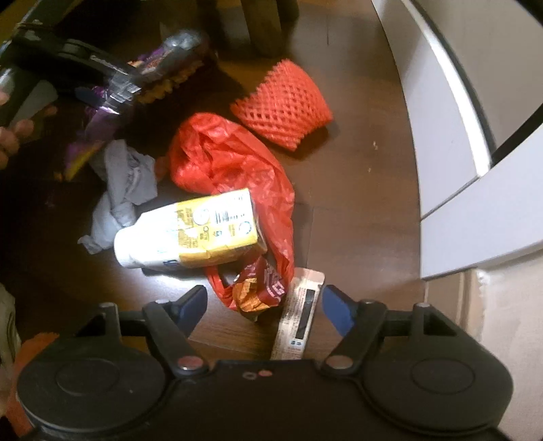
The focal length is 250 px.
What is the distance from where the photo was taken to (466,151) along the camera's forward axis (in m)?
0.147

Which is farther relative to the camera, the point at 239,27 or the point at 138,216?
the point at 239,27

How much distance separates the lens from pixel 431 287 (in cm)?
19.0

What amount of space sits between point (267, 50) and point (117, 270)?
340mm

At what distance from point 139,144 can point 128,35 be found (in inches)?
15.50

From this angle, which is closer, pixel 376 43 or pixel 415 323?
pixel 415 323

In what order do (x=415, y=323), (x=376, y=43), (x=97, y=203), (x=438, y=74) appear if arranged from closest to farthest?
(x=415, y=323), (x=438, y=74), (x=97, y=203), (x=376, y=43)

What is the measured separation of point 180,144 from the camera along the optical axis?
201mm

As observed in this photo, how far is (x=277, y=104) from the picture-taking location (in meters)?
0.219

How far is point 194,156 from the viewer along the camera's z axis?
20.0 cm

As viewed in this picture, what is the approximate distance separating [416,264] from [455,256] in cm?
5.2

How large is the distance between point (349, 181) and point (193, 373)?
0.721ft

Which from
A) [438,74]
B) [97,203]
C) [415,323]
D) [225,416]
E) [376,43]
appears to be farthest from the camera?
[376,43]

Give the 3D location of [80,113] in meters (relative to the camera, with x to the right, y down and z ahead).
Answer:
(-0.315, -0.197, 0.299)

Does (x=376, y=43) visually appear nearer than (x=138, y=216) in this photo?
No

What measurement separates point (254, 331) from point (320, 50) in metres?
0.384

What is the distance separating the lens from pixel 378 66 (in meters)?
0.293

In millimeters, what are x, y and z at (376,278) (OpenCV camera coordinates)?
(94, 42, 203)

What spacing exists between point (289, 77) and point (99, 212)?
23.5cm

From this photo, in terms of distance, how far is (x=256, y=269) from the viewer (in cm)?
16.9

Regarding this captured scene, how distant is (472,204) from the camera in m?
0.139

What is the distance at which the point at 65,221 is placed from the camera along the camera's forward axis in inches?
9.25

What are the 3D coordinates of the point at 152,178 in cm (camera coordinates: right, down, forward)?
(-11.8, -5.3, 23.4)
